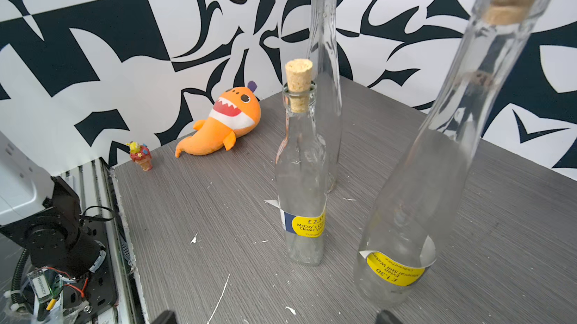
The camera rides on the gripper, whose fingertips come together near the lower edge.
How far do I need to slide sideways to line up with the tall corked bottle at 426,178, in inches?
4.3 to the right
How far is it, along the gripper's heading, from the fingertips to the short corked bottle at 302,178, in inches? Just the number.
6.2
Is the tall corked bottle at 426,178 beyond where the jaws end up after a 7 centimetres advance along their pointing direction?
yep
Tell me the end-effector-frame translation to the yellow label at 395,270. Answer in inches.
4.5 to the right, then 3.4 down, then 4.5 forward
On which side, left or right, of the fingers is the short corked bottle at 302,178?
right
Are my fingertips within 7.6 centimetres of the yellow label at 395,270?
nope
